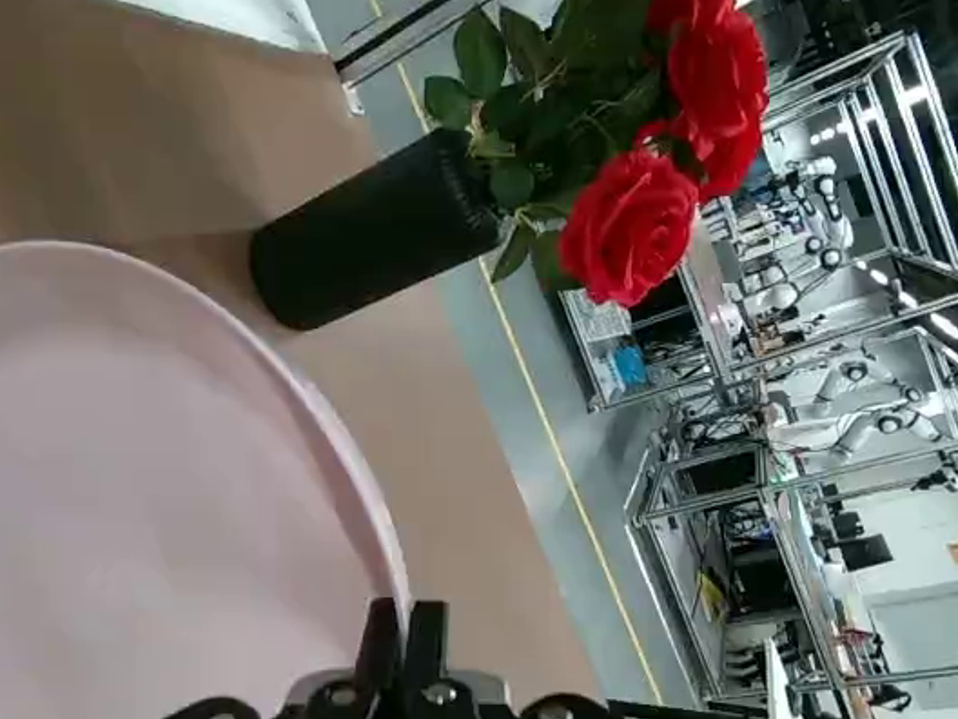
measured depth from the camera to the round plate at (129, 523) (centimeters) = 19
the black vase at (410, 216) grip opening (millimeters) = 91
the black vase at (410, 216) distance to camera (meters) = 0.50
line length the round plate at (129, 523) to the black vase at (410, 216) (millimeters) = 354
